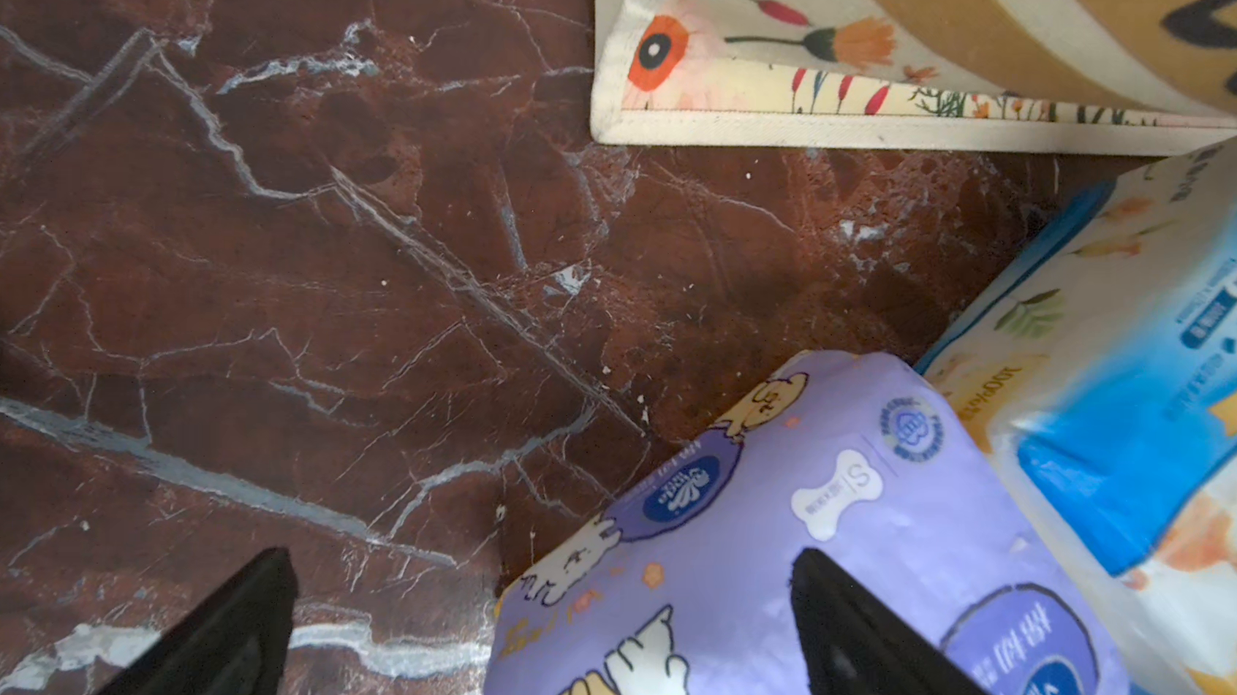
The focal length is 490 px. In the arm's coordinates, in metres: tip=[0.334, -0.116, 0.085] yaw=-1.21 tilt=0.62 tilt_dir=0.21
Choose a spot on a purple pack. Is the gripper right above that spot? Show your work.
Purple pack: pixel (645, 644)
Where the gripper would land: (525, 489)
Gap right in the picture ≈ 0.024 m
Gap up in the picture ≈ -0.021 m
Picture right, in the arm's axes = (cos(yaw), sin(yaw)) = (cos(-1.21), sin(-1.21)) = (0.353, -0.936)
Picture up, in the arm's axes = (-sin(yaw), cos(yaw)) = (0.936, 0.353)
Move = gap right × picture right + gap up × picture up = 0.024 × (0.353, -0.936) + (-0.021) × (0.936, 0.353) = (-0.011, -0.030) m
New position = tip + move = (0.334, -0.116) + (-0.011, -0.030) = (0.323, -0.146) m
Distance to move = √((-0.011)² + (-0.030)²) = 0.032 m
Lined up (within 0.02 m)? 0.032 ≥ 0.02, so no
